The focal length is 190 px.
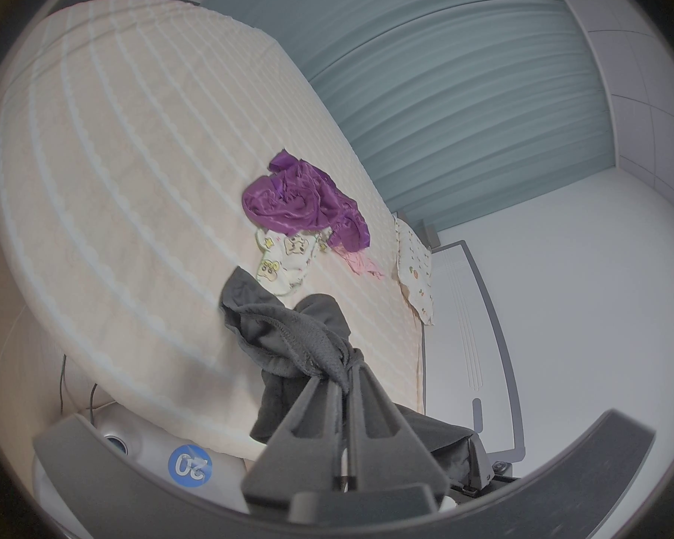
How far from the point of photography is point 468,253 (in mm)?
1263

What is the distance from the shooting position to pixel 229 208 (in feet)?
1.034

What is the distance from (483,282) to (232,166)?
1.372 metres

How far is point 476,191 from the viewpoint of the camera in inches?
54.29

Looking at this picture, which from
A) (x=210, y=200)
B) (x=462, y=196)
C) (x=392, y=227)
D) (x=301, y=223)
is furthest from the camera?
(x=462, y=196)

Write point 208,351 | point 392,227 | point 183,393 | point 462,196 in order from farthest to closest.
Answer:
point 462,196, point 392,227, point 208,351, point 183,393

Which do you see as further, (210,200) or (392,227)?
(392,227)

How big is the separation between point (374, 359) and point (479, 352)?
25.11 inches

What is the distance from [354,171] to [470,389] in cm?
125.3

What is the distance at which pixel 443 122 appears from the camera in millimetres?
1098

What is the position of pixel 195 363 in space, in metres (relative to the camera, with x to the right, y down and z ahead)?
(-0.185, 0.124, 0.205)

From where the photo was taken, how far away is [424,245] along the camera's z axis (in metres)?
1.575

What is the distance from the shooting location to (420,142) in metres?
1.253

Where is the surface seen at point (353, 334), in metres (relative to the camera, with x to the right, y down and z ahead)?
(0.044, 0.179, 0.517)

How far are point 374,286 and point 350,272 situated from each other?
165 millimetres

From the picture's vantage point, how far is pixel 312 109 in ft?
2.570

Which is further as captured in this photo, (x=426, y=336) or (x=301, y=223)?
(x=426, y=336)

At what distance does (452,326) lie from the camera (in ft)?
3.197

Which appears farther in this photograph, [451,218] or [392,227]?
[451,218]

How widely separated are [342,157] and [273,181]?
662mm

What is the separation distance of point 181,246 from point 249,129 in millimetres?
361

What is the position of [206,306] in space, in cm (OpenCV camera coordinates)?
(-18.6, 5.3, 24.3)

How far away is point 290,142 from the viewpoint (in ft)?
1.766
